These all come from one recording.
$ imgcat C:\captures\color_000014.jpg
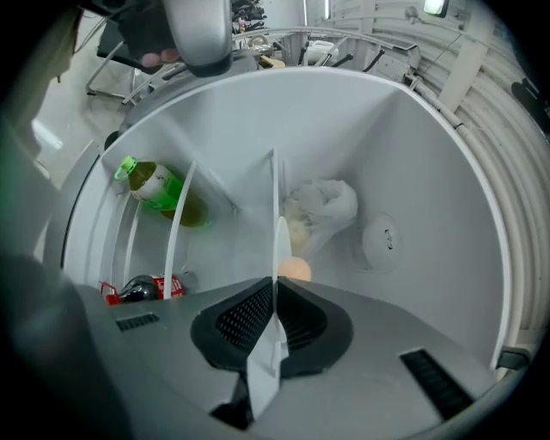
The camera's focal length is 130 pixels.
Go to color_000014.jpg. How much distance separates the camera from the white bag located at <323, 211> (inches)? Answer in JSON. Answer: {"value_in": 12.1}
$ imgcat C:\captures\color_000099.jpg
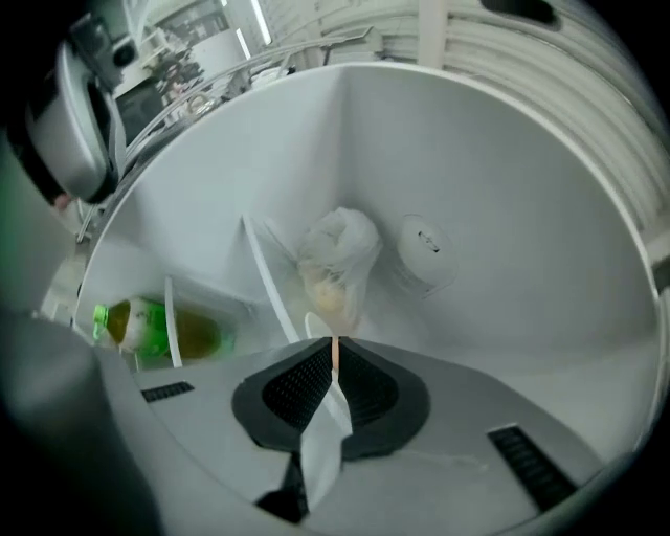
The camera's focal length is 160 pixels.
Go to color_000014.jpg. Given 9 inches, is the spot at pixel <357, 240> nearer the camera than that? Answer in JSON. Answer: {"value": false}
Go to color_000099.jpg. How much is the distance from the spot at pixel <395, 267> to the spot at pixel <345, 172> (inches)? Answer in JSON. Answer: {"value_in": 8.7}
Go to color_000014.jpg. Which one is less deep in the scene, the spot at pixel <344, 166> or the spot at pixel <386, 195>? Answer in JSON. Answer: {"value": "spot at pixel <386, 195>"}
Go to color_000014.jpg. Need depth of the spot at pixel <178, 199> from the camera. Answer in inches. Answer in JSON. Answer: {"value_in": 11.6}
